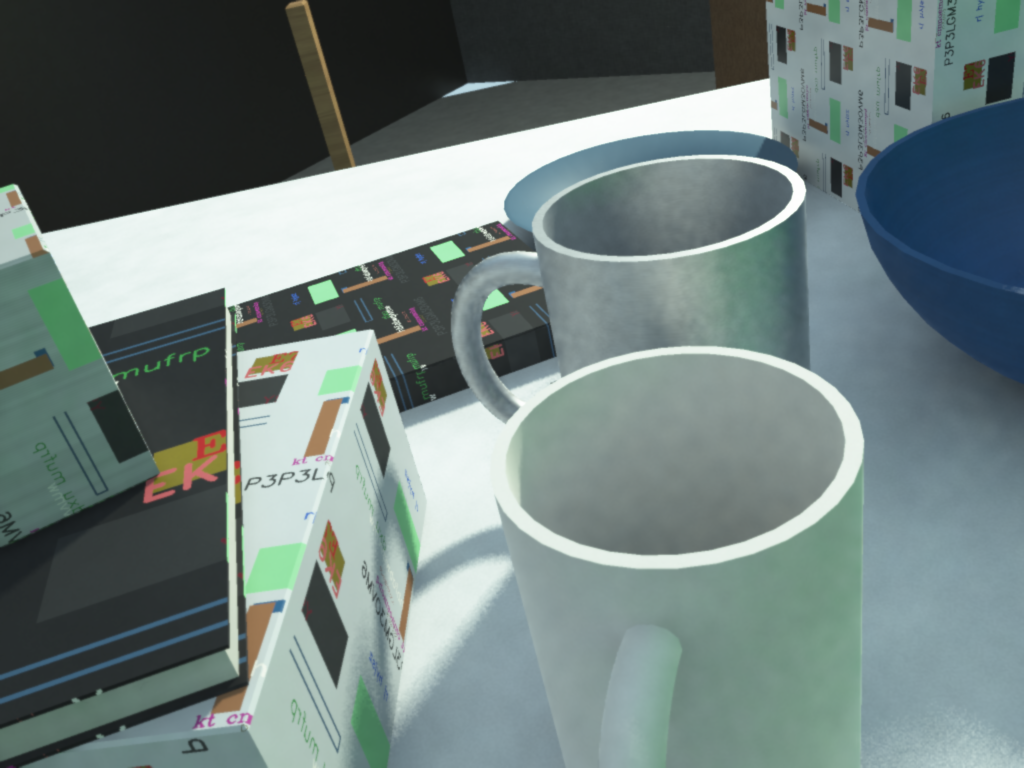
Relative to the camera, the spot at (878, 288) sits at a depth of 38 centimeters.
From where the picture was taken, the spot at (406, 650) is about 26 centimeters away.
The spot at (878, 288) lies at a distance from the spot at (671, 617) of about 29 centimeters.
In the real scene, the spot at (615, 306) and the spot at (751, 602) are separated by 10 centimeters, point to point.
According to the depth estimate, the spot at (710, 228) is 29 centimeters from the camera.
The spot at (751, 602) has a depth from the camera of 14 centimeters.
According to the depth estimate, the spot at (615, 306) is 23 centimeters from the camera.
